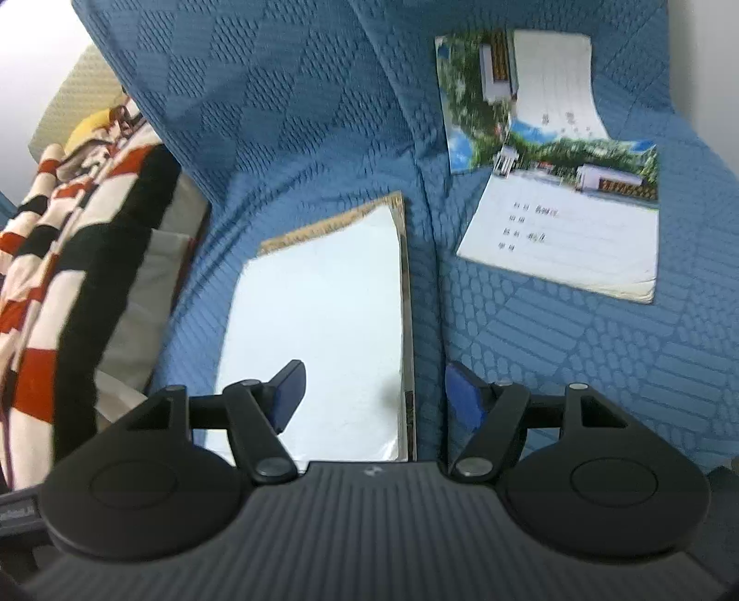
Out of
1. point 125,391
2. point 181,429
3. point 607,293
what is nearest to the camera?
point 181,429

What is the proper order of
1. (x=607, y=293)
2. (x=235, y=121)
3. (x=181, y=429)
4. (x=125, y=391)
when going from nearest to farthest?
(x=181, y=429), (x=607, y=293), (x=125, y=391), (x=235, y=121)

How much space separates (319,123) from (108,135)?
1.053m

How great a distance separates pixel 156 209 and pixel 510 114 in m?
0.493

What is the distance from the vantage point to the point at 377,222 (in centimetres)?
26.1

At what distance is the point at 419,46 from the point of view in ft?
0.893

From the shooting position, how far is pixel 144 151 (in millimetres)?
443

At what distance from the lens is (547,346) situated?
0.209m

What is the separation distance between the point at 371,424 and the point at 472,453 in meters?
0.134

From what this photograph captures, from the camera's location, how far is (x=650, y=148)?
24.6 cm

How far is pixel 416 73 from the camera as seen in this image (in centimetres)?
29.4

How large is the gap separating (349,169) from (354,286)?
228mm

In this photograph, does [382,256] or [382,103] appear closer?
[382,256]

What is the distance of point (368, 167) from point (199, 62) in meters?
0.263

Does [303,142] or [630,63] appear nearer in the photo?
[630,63]

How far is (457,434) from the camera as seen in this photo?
20.4 cm

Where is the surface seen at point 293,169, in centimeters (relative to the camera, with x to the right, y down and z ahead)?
(-11.5, -16.7, 44.4)

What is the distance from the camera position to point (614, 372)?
17.8 centimetres

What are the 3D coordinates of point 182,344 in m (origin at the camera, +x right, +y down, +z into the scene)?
(-0.244, 0.067, 0.378)

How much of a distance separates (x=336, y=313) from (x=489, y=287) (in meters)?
0.116

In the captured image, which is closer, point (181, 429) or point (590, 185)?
point (181, 429)

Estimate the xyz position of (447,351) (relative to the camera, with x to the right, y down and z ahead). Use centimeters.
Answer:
(5.1, 4.4, 24.2)

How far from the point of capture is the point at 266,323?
25.7cm
